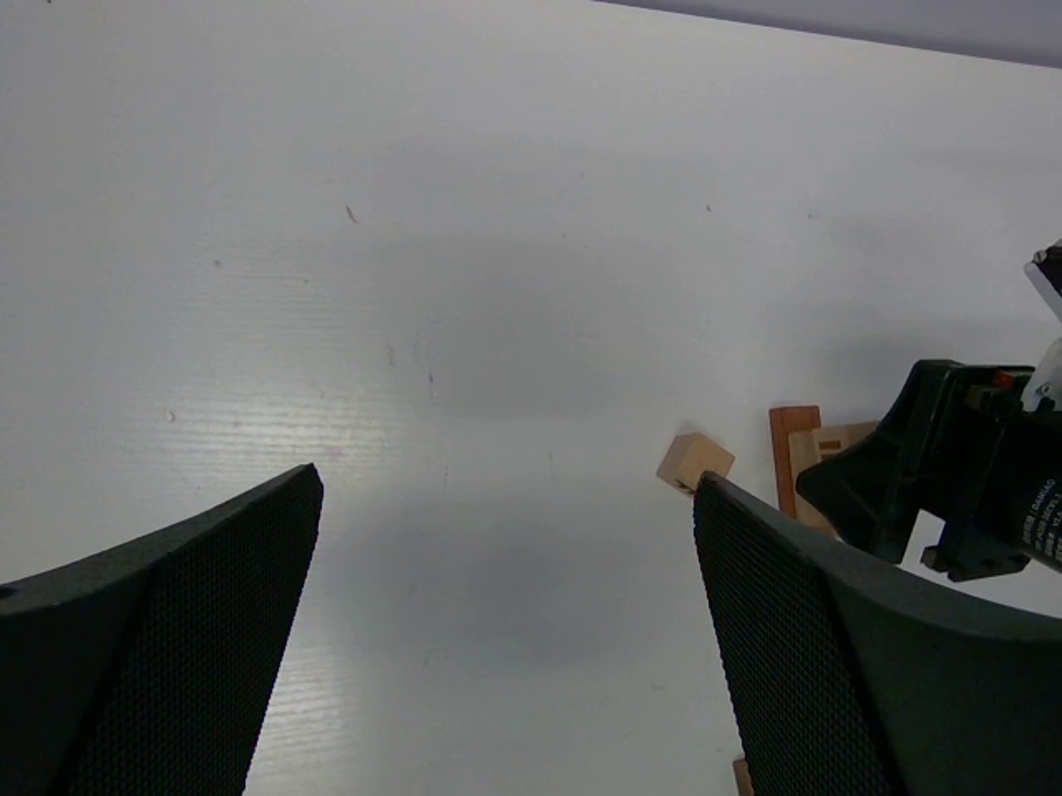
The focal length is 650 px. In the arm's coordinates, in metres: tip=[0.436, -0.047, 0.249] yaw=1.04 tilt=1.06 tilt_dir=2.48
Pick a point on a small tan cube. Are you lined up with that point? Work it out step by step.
Small tan cube: pixel (691, 456)
Where the gripper would land if lowered straight down: (424, 497)
Offset right in the picture ≈ 0.155 m
Offset up in the picture ≈ 0.026 m
Picture right, in the arm's axes = (cos(yaw), sin(yaw)) = (cos(1.04), sin(1.04)) = (0.506, 0.862)
Picture up, in the arm's axes = (-sin(yaw), cos(yaw)) = (-0.862, 0.506)
Move = offset right × picture right + offset up × picture up = 0.155 × (0.506, 0.862) + 0.026 × (-0.862, 0.506) = (0.056, 0.147) m
Target = tip + move = (0.436, -0.047) + (0.056, 0.147) = (0.492, 0.100) m
Distance to move = √(0.056² + 0.147²) = 0.157 m
Lined up (within 0.02 m)? 0.157 ≥ 0.02, so no
